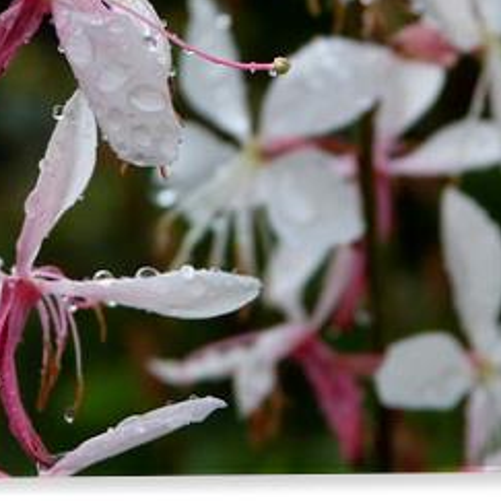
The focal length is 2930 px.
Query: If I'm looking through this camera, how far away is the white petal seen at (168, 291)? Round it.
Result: 20cm
